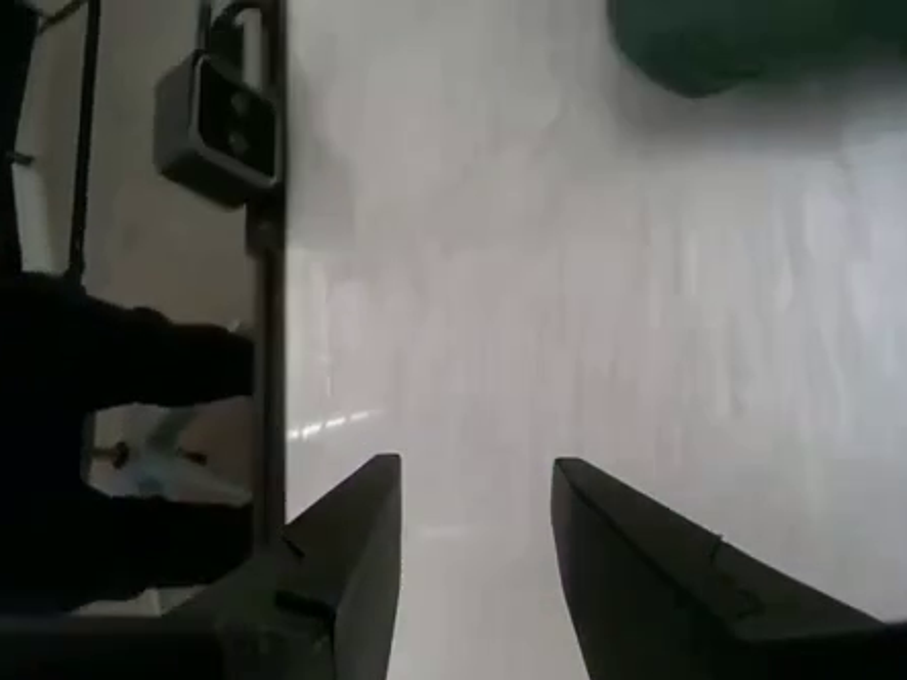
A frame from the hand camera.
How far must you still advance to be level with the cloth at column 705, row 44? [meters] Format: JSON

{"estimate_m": 0.105}

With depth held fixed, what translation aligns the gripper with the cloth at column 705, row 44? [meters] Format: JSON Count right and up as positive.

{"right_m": 0.070, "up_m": 0.076}

